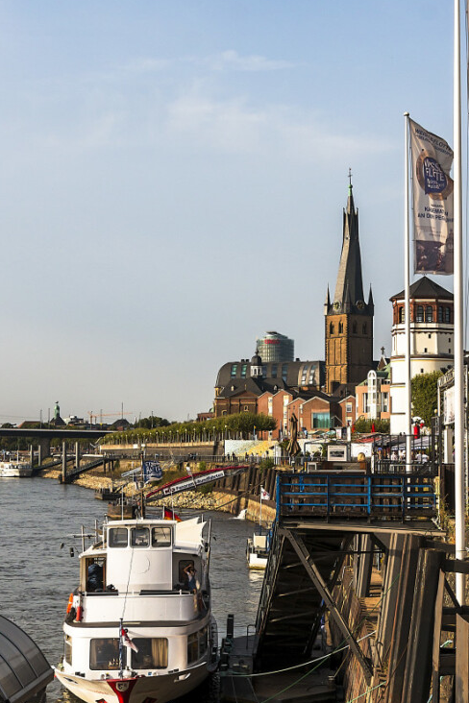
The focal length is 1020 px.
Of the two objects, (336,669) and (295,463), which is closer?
(336,669)

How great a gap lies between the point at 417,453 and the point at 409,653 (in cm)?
2472

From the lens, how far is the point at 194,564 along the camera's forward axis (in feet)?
94.8

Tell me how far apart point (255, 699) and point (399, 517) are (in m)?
6.94

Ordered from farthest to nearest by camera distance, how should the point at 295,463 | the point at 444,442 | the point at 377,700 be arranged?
1. the point at 295,463
2. the point at 444,442
3. the point at 377,700

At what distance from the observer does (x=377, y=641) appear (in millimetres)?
19790

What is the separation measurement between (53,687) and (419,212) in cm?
2049

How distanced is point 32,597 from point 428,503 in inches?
1138

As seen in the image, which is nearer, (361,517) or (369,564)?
(361,517)

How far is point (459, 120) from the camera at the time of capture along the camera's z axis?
16880 millimetres

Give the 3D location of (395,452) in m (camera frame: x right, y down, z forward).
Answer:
(7.22, 4.55, 45.37)

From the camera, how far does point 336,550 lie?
78.4 ft

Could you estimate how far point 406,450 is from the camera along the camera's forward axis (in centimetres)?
3883

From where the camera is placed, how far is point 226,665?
96.2 feet

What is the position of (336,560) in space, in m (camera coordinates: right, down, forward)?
(2.68, 5.47, 26.34)

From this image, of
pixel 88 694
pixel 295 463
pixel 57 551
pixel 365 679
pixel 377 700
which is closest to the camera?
pixel 377 700

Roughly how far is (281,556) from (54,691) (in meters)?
11.1

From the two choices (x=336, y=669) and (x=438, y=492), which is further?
(x=336, y=669)

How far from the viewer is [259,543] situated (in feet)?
201

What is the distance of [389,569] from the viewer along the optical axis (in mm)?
19977

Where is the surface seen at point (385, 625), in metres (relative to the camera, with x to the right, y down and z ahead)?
(2.75, 4.99, 18.17)

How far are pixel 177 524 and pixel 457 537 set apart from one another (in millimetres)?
17518

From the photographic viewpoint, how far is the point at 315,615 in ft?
92.4
